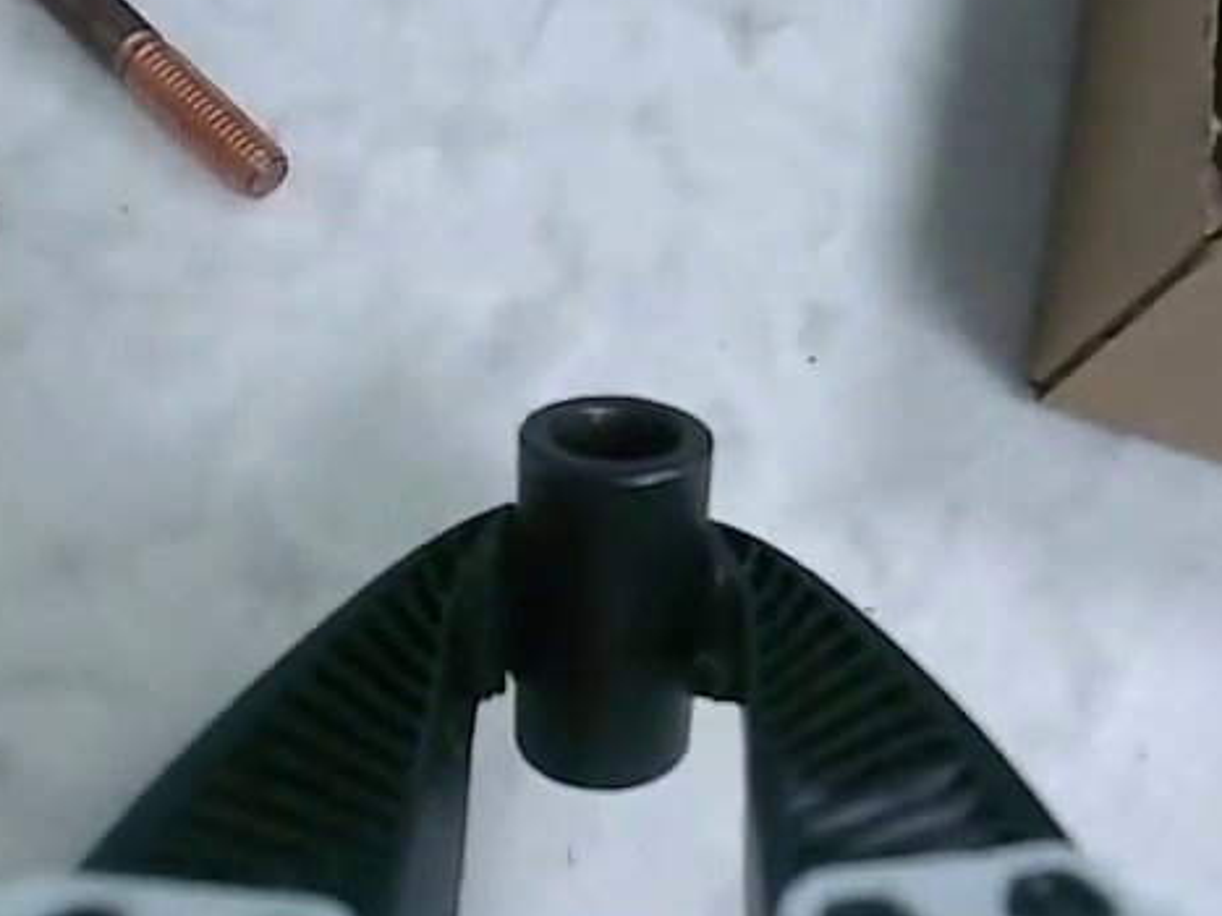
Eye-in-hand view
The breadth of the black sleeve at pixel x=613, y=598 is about 2.3 cm.
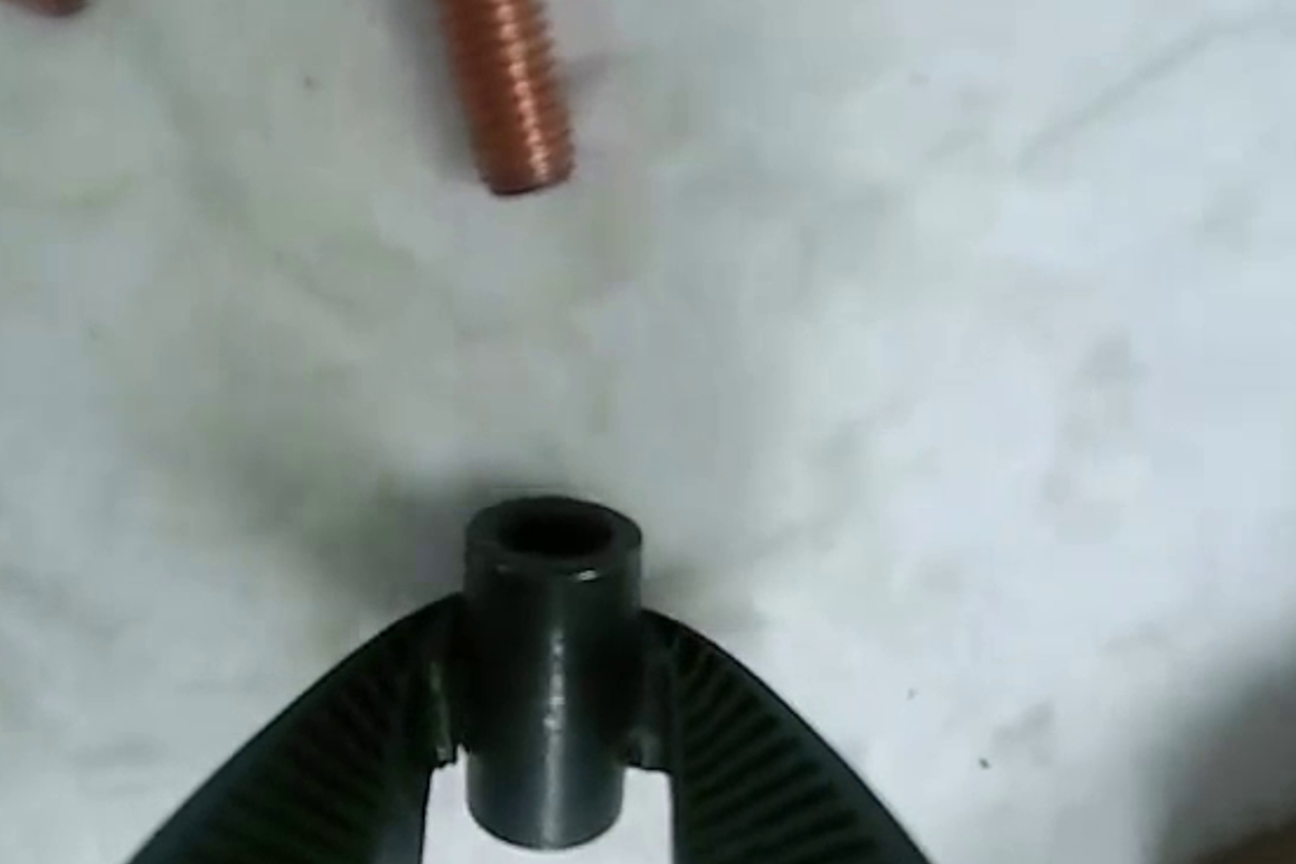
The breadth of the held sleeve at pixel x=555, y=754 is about 2.3 cm.
